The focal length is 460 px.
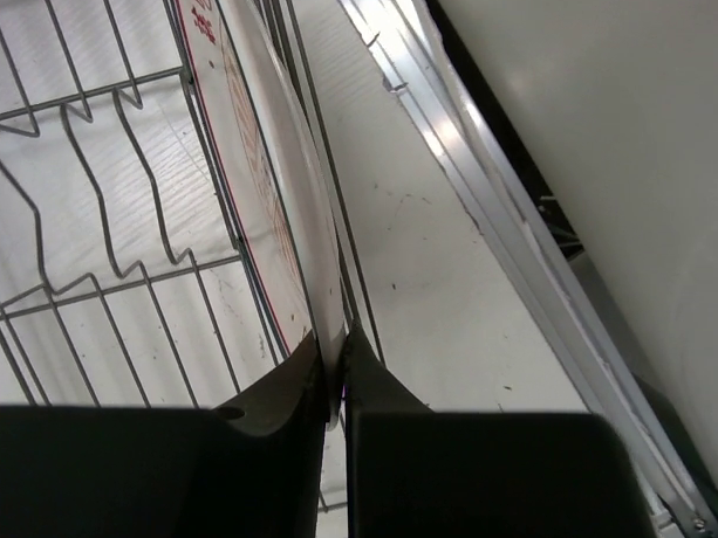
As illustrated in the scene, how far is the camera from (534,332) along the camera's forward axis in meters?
0.32

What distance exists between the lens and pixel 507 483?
31 mm

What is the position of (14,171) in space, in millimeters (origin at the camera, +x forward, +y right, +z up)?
(282, -213, 61)

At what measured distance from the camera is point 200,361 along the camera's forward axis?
1.042ft

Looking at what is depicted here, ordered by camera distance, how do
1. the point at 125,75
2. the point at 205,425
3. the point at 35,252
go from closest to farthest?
1. the point at 205,425
2. the point at 125,75
3. the point at 35,252

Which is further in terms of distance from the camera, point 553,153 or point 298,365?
point 553,153

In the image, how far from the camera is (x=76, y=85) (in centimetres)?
27.0

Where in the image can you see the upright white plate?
(246, 167)

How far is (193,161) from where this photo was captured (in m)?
0.29

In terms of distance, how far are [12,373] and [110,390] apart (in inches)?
2.66

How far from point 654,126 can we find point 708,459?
0.33m

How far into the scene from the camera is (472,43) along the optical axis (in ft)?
0.93

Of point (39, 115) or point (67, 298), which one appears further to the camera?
point (67, 298)

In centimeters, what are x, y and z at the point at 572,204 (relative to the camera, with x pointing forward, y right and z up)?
(30.1, 14.0, 4.3)

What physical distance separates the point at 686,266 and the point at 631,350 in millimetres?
133

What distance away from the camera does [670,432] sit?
1.254 ft

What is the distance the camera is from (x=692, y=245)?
0.22 meters

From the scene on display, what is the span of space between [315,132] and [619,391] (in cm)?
30.3
